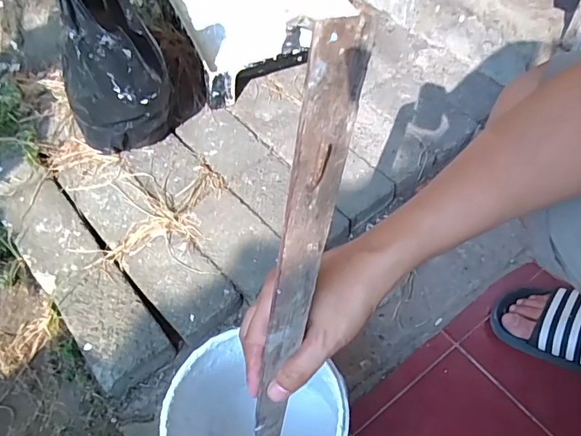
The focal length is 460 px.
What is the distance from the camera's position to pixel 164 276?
2.390 feet

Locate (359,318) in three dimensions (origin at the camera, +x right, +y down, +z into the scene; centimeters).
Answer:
(5.0, 7.3, 32.9)

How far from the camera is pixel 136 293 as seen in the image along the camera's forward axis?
0.717 m

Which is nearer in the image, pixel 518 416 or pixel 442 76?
pixel 518 416

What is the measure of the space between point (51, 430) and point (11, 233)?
34.4 centimetres

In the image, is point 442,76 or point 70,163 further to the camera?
point 442,76

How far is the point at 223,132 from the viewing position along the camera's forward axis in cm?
91.5

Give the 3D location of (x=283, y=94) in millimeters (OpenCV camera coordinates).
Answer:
(-14, -248, 967)

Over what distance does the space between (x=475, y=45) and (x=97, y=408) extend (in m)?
0.943

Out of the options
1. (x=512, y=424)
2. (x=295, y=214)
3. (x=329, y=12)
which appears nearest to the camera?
(x=295, y=214)

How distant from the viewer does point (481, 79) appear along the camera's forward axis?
3.077 ft

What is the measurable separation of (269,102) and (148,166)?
274 millimetres

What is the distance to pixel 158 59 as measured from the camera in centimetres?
78.5

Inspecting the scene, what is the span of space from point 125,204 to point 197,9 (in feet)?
1.748

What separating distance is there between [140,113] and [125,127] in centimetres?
6.0

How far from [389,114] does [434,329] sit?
440 millimetres

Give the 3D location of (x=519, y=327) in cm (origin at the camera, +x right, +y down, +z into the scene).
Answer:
(32.8, 15.8, 64.4)

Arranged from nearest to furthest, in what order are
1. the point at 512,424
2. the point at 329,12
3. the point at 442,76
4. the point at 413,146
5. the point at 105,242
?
the point at 512,424 → the point at 105,242 → the point at 413,146 → the point at 442,76 → the point at 329,12

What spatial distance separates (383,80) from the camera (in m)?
0.989

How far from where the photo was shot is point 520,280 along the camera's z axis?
2.348ft

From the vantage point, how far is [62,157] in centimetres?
89.5

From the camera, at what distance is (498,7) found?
0.918 m
